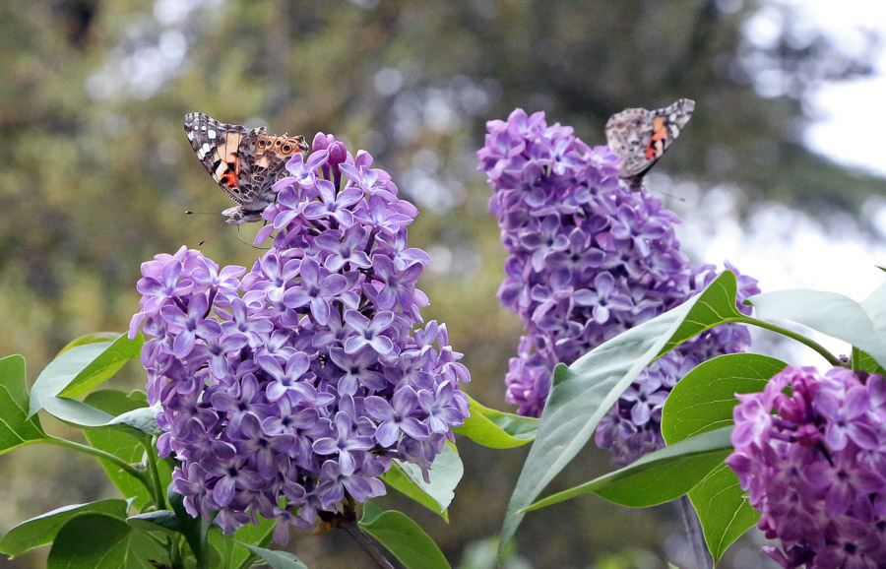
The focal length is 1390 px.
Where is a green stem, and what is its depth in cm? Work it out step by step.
Pixel: (793, 337)
Opposite edges: (729, 319), (845, 362)
Size in the image = sqrt((845 - 729)**2 + (362 - 319)**2) = 124 px
Actual size ~ 3.0 cm
Distance from the camera = focal length * actual size / size in the image = 1390 * 3.0 / 124 = 33.6 cm
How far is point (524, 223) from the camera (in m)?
0.443
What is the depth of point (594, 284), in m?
0.430
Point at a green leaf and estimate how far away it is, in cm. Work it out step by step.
Pixel: (605, 387)
Opposite edges: (499, 552), (726, 271)
Size in the image = sqrt((726 - 499)**2 + (552 - 271)**2) = 361 px
Actual size ~ 7.9 cm
Distance from the camera = focal length * actual size / size in the image = 1390 * 7.9 / 361 = 30.4 cm
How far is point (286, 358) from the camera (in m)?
0.336
